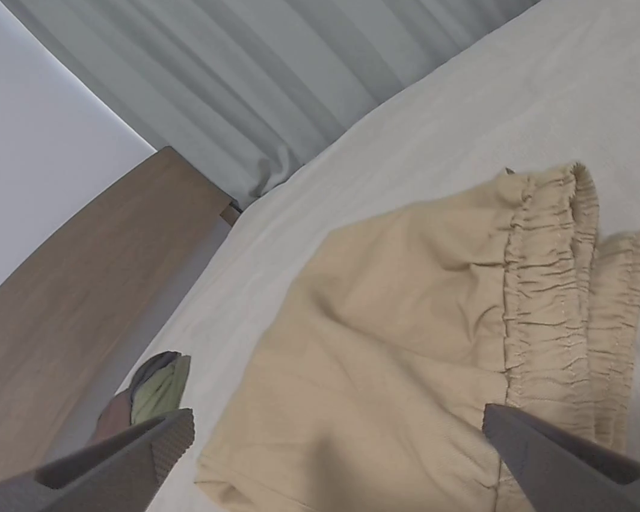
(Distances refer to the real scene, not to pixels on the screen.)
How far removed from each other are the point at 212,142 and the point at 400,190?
3.499 ft

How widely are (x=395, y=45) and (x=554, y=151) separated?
0.825 metres

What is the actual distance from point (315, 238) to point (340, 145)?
1.814ft

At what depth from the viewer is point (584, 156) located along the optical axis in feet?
0.551

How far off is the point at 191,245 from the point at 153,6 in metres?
0.909

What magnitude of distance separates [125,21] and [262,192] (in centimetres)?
90.7

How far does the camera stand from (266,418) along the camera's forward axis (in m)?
0.170

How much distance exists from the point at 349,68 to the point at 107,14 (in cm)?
99.3

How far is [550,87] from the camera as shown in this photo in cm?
25.9

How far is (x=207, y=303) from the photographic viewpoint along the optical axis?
688mm

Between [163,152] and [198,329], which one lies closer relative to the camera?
[198,329]

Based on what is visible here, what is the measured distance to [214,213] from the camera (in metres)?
1.296

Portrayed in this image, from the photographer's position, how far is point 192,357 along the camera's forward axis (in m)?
0.504

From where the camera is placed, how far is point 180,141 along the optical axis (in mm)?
1206

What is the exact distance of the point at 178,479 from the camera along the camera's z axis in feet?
0.883

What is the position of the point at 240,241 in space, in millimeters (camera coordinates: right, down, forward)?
(-240, -43, 928)

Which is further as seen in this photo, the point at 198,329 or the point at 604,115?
the point at 198,329

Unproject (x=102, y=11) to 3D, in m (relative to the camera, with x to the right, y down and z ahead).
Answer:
(-0.871, -0.962, 0.889)

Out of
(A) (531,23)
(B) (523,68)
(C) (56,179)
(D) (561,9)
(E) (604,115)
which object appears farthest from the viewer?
(C) (56,179)

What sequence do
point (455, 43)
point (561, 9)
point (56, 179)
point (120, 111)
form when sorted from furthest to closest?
point (120, 111) → point (56, 179) → point (455, 43) → point (561, 9)

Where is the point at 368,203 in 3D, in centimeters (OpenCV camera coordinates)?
(6.3, -6.8, 40.4)

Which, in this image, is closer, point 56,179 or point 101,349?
point 101,349

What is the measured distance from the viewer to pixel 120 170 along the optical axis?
115.2 centimetres
